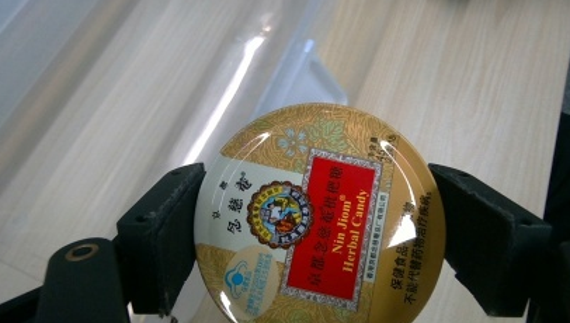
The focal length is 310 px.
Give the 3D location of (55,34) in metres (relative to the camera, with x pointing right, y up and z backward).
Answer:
(-0.202, 0.112, -0.269)

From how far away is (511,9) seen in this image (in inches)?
11.01

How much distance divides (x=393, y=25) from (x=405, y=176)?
0.24 meters

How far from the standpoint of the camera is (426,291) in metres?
0.08

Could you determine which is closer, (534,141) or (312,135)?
(312,135)

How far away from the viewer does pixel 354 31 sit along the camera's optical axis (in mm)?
273

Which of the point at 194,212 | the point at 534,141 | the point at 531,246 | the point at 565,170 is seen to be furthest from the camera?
the point at 565,170

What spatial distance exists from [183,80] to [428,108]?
0.21 meters

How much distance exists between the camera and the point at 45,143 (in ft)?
0.79

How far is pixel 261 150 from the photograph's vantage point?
8.1 cm

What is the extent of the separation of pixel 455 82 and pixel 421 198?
22.4cm

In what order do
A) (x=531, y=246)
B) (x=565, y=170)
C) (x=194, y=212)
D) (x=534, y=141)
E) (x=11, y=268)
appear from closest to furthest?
1. (x=531, y=246)
2. (x=194, y=212)
3. (x=11, y=268)
4. (x=534, y=141)
5. (x=565, y=170)

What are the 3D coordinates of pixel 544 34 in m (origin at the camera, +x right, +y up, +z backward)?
(0.234, 0.115, -0.272)

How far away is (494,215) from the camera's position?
2.73 inches

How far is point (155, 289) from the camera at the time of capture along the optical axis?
0.07 meters

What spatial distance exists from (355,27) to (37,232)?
11.98 inches

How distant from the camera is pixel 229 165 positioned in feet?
0.27

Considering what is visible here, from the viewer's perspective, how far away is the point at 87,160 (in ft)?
0.78

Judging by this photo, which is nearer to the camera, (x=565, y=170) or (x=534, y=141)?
(x=534, y=141)

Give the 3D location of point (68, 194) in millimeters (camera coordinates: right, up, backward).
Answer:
(-164, -25, -230)

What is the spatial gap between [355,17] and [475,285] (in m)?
0.26

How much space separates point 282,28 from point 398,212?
0.24 meters

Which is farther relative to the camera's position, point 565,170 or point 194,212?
point 565,170
